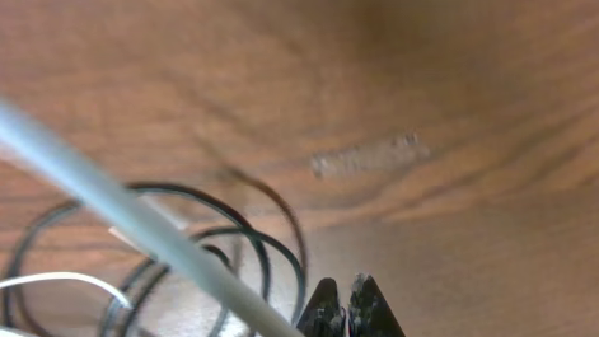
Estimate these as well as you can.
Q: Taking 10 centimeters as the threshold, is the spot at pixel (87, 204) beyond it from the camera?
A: Yes
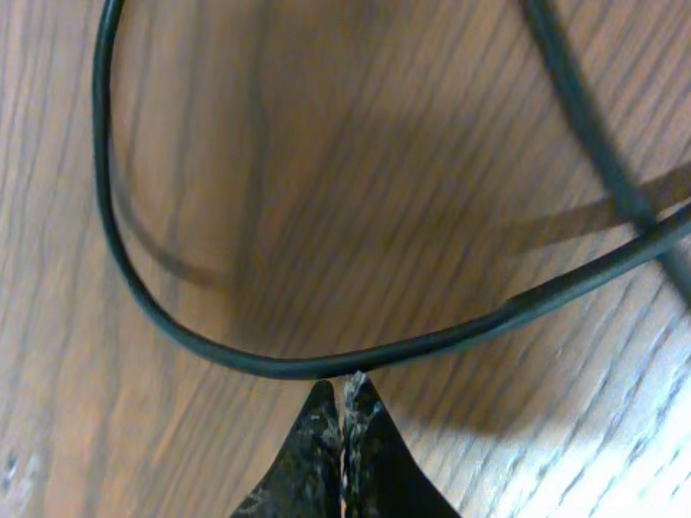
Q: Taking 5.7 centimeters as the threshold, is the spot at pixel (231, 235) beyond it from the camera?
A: Yes
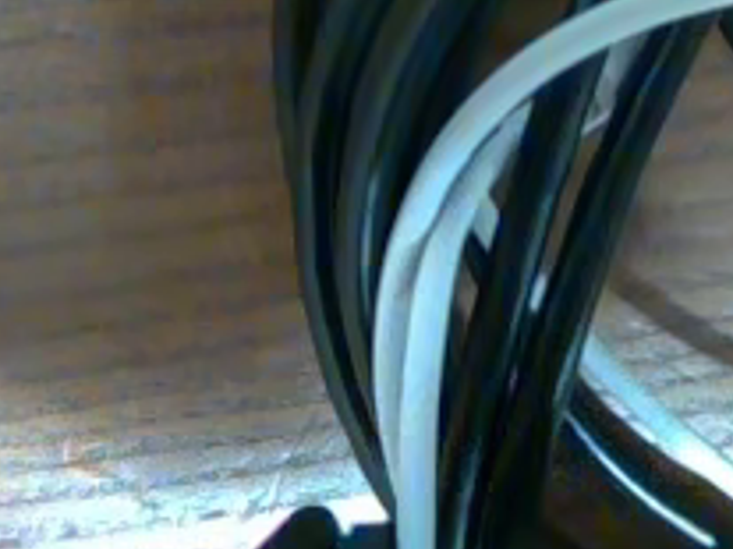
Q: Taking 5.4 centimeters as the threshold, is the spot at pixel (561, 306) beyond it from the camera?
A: Yes
